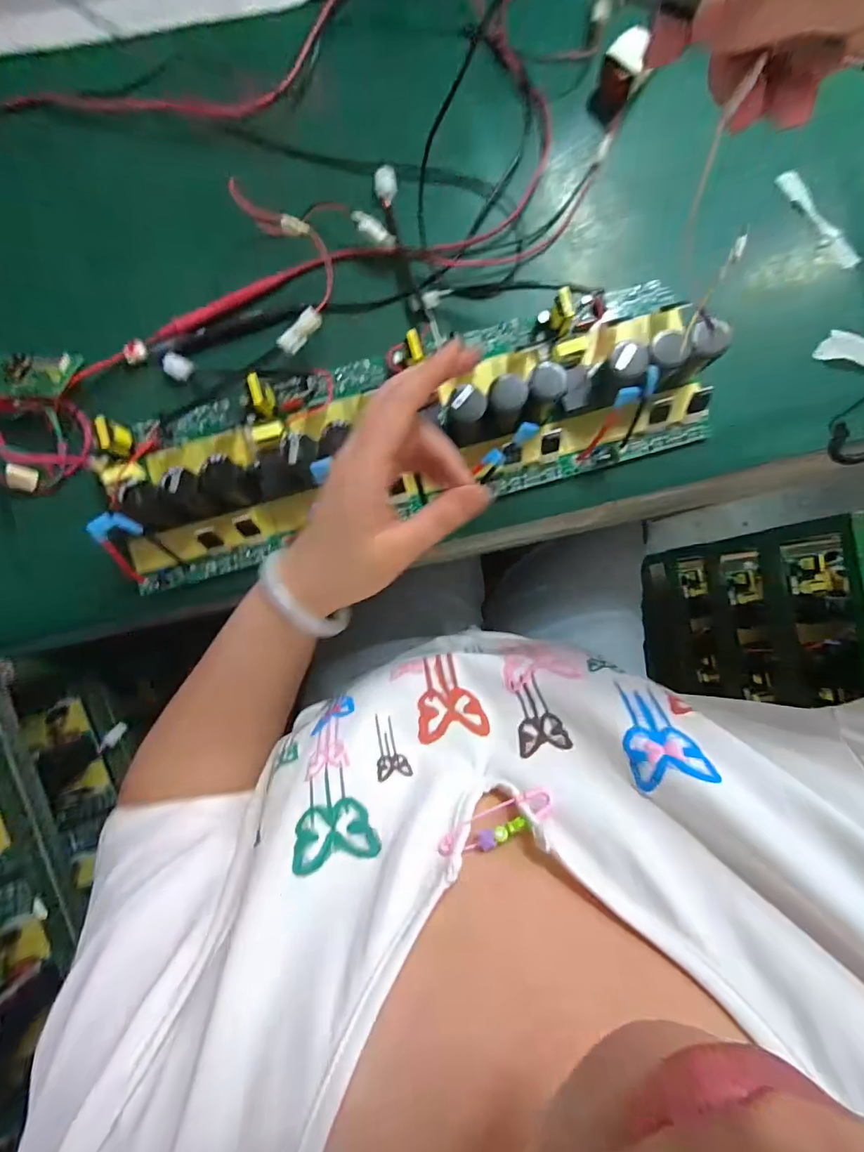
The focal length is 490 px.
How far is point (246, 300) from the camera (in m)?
0.405
